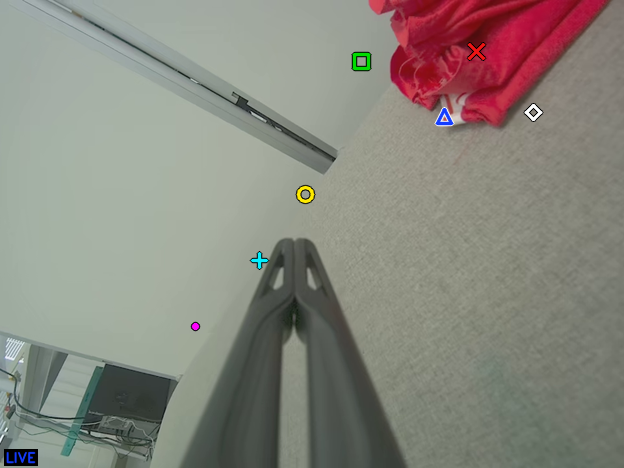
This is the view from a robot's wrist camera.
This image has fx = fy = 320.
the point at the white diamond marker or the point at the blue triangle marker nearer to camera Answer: the point at the white diamond marker
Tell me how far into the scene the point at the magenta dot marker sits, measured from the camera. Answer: 101 cm
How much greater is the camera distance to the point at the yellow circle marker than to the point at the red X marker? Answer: 56 cm
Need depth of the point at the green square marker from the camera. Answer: 61 cm
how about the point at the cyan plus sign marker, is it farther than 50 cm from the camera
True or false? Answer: true
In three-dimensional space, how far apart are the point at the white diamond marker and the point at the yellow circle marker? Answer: 60 cm
